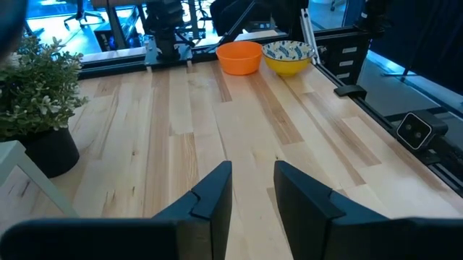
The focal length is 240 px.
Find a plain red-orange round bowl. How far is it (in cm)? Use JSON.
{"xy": [235, 66], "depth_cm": 55.9}
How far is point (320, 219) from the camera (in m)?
0.063
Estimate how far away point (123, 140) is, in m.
0.414
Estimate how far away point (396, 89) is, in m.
2.050
